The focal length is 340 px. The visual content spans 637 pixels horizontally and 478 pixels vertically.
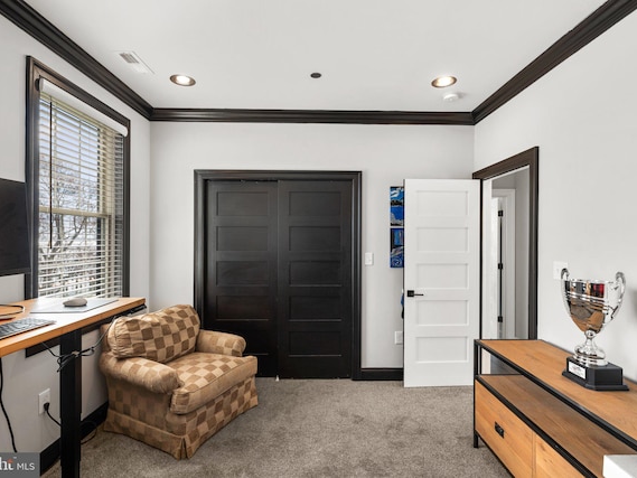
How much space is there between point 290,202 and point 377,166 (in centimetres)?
90

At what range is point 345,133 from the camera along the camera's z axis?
324 cm

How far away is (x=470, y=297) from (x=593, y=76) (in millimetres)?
1890

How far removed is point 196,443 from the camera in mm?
2123

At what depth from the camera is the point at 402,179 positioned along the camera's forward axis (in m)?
3.26

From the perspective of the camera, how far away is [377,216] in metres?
3.26

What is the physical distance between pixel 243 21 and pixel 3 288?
1.88 meters

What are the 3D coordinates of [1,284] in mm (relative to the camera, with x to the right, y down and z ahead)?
(-1594, 231, 1717)

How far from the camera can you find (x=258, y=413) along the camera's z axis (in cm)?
259

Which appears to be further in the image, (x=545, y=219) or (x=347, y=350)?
(x=347, y=350)

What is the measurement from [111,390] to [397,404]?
213 centimetres

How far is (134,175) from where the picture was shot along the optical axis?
294 cm

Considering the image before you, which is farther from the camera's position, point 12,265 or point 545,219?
point 545,219

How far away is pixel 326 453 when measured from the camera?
212cm

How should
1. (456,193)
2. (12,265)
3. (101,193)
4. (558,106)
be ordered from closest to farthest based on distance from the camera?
1. (12,265)
2. (558,106)
3. (101,193)
4. (456,193)

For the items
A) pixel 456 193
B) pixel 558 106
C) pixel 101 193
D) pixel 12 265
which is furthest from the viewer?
pixel 456 193

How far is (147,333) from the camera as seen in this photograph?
94.1 inches

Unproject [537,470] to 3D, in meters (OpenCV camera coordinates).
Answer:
(1.02, 1.07, 1.57)

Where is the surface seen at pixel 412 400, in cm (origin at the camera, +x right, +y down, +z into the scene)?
(78, 134, 283)

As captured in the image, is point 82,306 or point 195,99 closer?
point 82,306

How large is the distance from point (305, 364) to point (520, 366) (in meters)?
2.01

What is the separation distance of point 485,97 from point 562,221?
134 centimetres

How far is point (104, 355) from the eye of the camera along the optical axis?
234 centimetres
